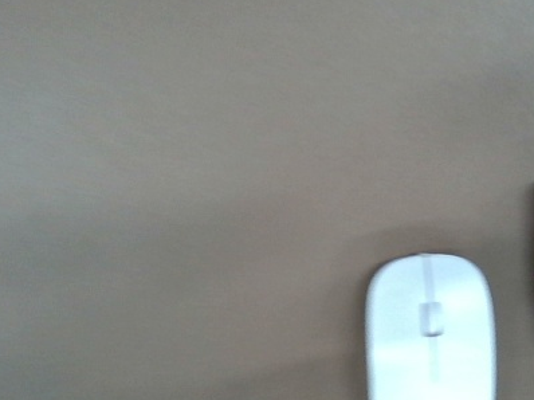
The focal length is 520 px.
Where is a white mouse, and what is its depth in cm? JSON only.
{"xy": [431, 324], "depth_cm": 22.8}
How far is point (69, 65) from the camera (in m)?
0.22
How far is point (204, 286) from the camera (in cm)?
24.7
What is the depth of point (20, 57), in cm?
21.8
